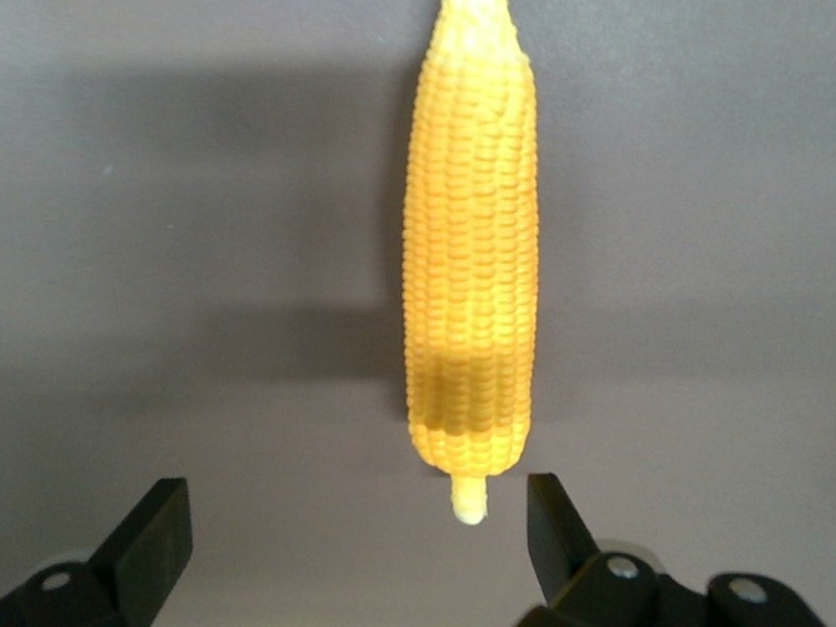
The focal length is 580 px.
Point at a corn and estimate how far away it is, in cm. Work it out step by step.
Pixel: (472, 212)
Edge pixels: (403, 234), (537, 234)
Apparent size = 537 − 403 = 134 px
True size ≈ 4.6 cm
Distance from the camera = focal length × true size / apparent size = 580 × 4.6 / 134 = 19.9 cm
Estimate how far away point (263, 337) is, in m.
0.251
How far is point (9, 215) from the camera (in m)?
0.237
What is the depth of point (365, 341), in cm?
25.0
